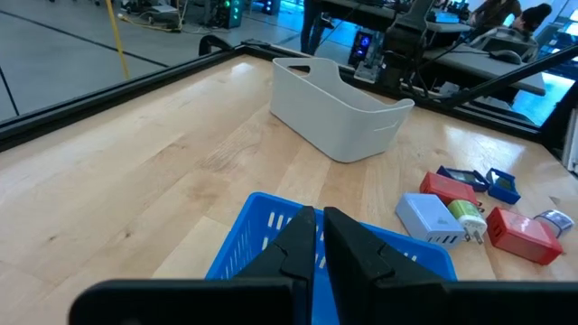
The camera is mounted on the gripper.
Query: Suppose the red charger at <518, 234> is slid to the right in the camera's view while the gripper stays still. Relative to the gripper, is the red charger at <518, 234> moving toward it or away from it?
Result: away from it
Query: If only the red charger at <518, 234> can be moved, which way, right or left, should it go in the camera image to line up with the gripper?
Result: left
